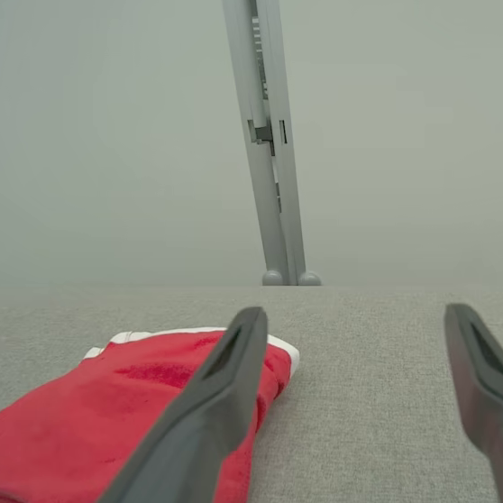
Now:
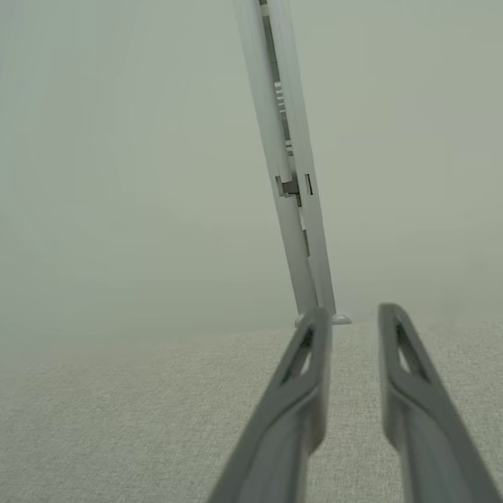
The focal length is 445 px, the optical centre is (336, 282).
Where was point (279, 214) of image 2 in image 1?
[250, 162]
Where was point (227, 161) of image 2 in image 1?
[196, 100]
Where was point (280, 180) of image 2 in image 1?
[253, 125]
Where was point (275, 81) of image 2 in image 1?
[252, 16]
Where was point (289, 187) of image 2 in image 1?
[262, 133]
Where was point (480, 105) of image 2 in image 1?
[472, 60]
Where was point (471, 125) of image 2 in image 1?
[461, 82]
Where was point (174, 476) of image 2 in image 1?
hidden
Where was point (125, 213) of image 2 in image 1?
[85, 148]
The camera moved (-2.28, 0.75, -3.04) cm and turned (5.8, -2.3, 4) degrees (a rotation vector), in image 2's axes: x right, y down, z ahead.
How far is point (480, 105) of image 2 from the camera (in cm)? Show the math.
In image 1: (472, 60)
Lens distortion: small
Without the rotation = (472, 60) rotated by (-5.8, 2.3, -4) degrees = (471, 102)
Parallax in x = 471 − 480 = -9 px, too small to triangulate
Depth ≈ 68.3 cm
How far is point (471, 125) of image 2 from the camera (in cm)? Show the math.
In image 1: (461, 82)
Lens distortion: small
Without the rotation = (461, 82) rotated by (-5.8, 2.3, -4) degrees = (463, 124)
Parallax in x = 463 − 471 = -8 px, too small to triangulate
Depth ≈ 69.5 cm
